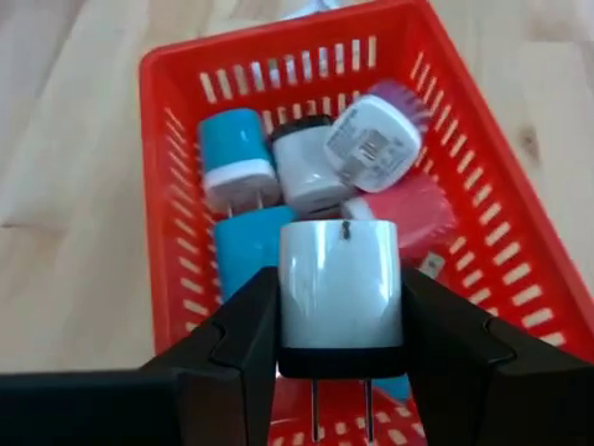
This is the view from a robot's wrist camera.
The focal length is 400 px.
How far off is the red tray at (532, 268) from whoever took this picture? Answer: about 11.3 centimetres
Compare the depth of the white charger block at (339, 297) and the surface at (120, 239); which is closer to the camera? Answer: the white charger block at (339, 297)
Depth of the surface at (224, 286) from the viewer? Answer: about 14.0 centimetres
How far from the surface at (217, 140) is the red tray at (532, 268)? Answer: about 12.2 centimetres
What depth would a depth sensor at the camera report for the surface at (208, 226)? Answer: about 16.4 centimetres
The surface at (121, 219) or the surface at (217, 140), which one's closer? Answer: the surface at (217, 140)
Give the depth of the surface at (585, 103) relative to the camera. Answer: about 19.5 centimetres
